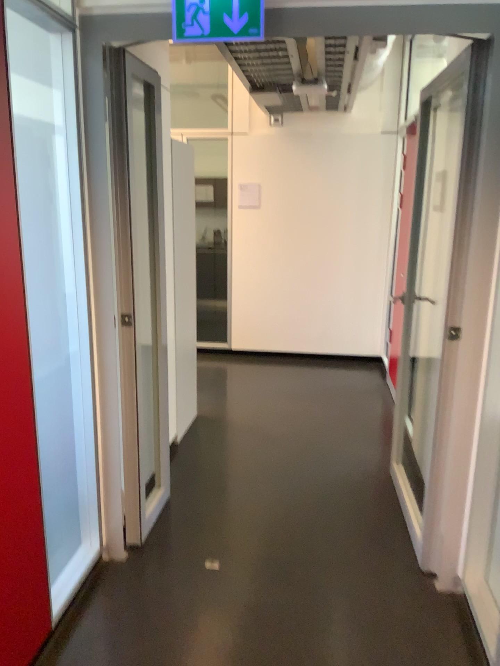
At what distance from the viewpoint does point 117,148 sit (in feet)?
7.13

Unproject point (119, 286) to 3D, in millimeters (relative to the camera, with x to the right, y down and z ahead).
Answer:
(-527, -161, 2256)

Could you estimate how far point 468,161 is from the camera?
1992 millimetres

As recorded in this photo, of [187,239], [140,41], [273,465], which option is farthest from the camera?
[187,239]

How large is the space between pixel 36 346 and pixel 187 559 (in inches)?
46.8

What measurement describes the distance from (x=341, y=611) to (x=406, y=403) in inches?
66.0

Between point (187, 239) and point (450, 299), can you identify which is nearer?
point (450, 299)

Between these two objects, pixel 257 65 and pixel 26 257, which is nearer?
pixel 26 257

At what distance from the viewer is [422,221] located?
2877 millimetres

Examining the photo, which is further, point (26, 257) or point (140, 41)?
point (140, 41)

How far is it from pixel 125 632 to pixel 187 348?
1939 mm

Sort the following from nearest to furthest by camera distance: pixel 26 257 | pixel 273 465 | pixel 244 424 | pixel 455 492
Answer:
pixel 26 257 → pixel 455 492 → pixel 273 465 → pixel 244 424

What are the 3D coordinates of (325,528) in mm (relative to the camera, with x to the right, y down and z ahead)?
(368, 973, 2652)

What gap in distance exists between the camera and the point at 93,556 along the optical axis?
2.39 metres

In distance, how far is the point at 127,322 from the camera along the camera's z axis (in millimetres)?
2320

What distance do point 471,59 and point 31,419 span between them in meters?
1.94

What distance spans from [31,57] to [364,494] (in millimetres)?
2526

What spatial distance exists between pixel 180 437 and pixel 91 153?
205 cm

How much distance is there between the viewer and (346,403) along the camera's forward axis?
4.29 m

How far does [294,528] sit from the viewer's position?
2.65 meters

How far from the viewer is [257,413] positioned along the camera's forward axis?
404 cm

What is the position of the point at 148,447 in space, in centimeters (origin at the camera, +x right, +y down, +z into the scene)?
(-46, 56, 255)

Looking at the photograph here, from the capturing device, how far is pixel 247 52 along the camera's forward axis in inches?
124
